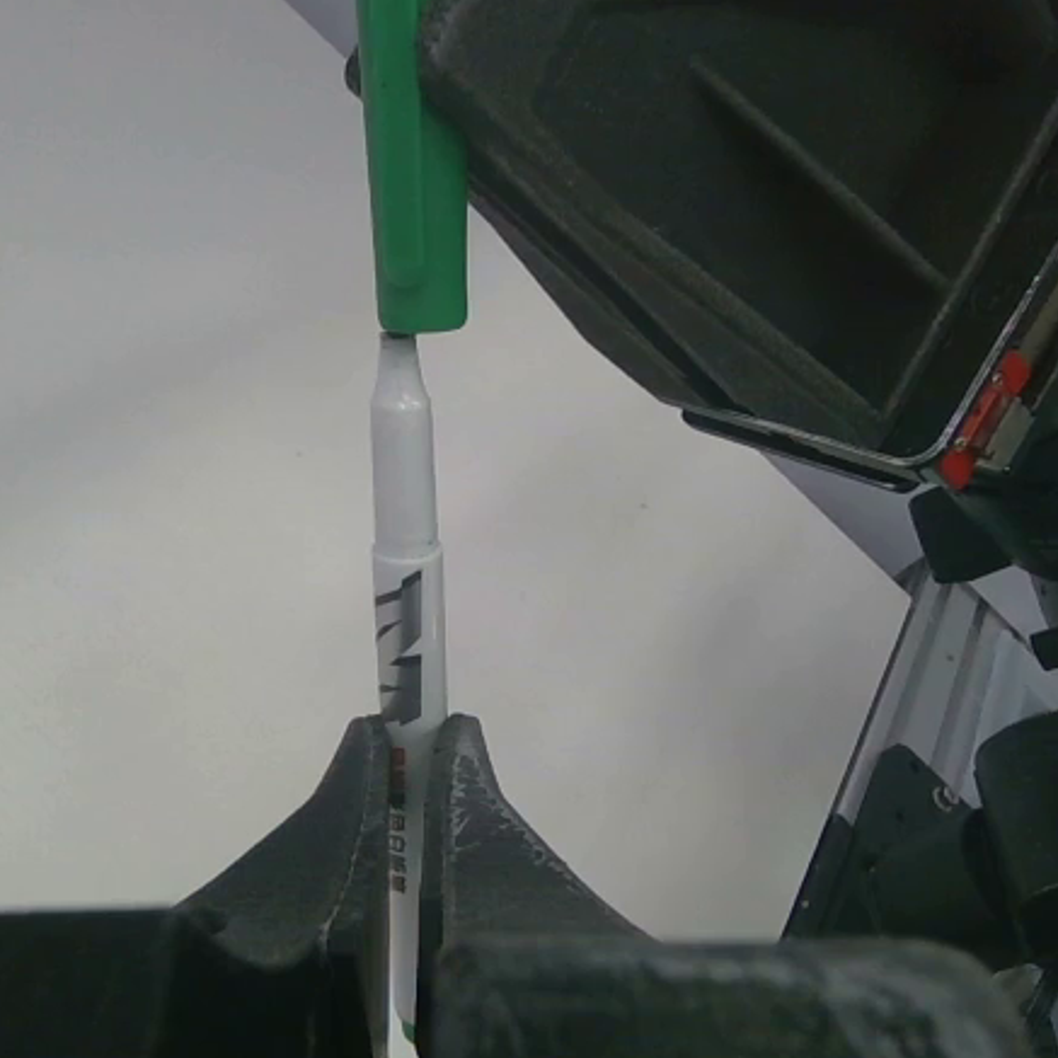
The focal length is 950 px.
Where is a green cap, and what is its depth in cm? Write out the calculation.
Location: (415, 148)
Endpoints: (369, 164), (463, 156)
Span in the image = √((463 - 369)² + (164 - 156)²) = 94 px
Actual span ≈ 1.1 cm
Depth = focal length · actual span / span in the image = 950 · 1.1 / 94 = 11.1 cm
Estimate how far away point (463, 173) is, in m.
0.107
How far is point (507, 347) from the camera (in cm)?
54.7
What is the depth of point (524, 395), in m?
0.529
